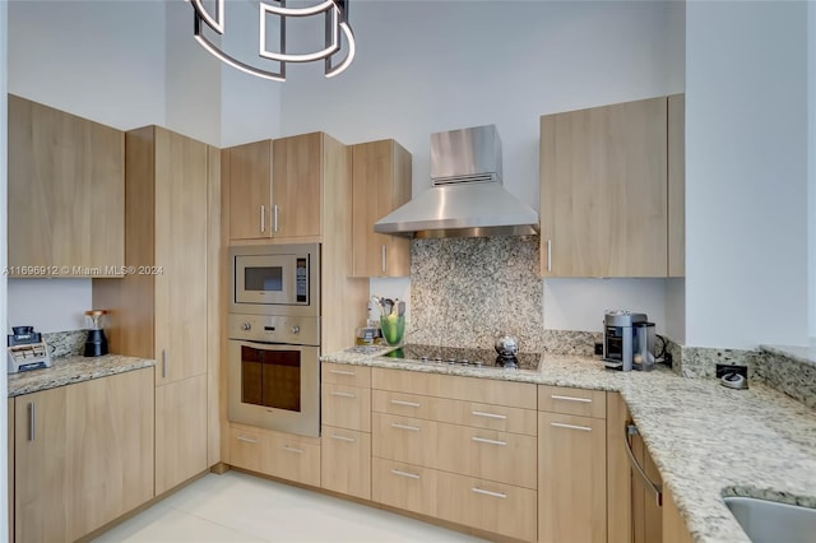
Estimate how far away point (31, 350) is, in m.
2.033
